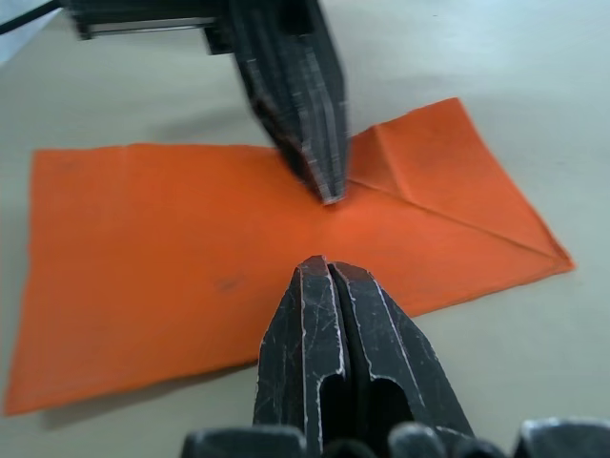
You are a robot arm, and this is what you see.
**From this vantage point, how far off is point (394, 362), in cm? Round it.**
6 cm

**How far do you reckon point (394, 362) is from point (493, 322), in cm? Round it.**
6 cm

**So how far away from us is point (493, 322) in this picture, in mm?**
103 mm

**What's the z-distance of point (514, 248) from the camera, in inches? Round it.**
4 in

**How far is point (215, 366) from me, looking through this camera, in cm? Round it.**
9 cm

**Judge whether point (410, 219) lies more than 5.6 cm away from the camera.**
yes

